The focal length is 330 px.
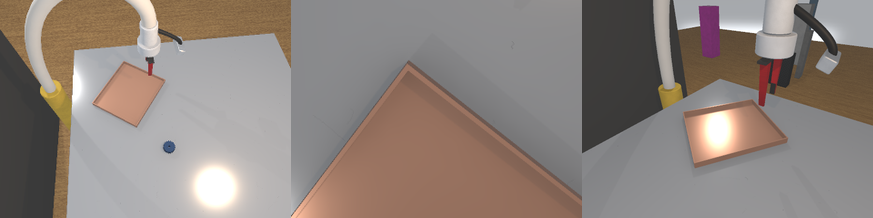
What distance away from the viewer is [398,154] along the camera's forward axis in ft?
0.758

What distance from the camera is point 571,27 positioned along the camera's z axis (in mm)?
216

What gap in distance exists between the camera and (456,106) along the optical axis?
208 millimetres

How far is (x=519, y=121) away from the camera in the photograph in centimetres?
23.0

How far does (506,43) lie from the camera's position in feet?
0.711

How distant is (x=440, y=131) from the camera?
8.96 inches

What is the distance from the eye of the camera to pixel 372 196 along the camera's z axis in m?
0.239

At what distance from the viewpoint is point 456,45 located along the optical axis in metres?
0.216
